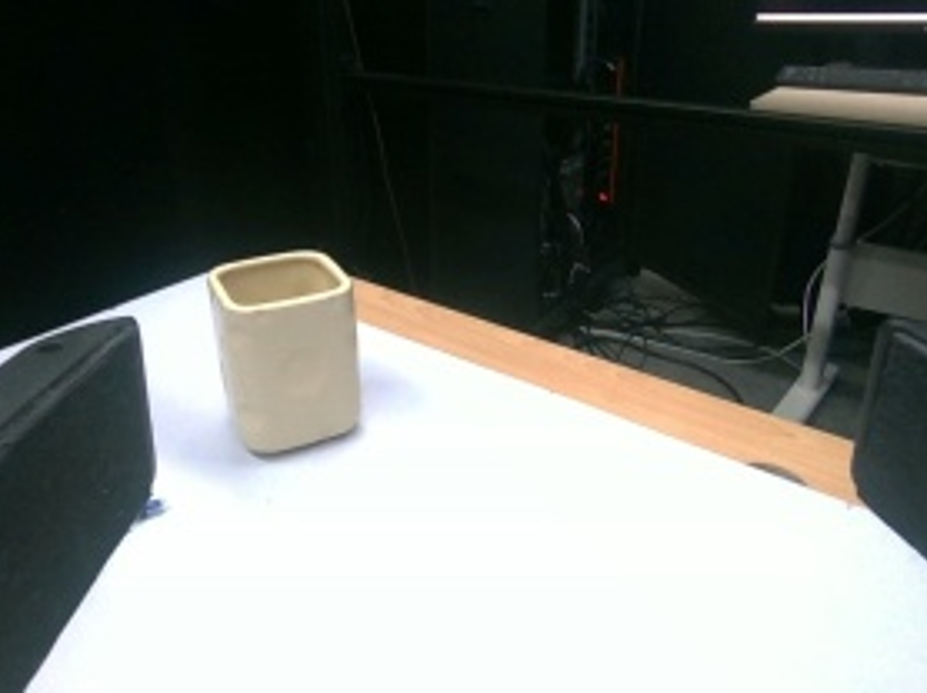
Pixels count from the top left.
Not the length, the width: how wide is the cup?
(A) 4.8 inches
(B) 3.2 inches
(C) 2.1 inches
B
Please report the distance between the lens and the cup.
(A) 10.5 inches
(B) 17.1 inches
B
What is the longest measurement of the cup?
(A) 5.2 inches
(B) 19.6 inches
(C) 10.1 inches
A
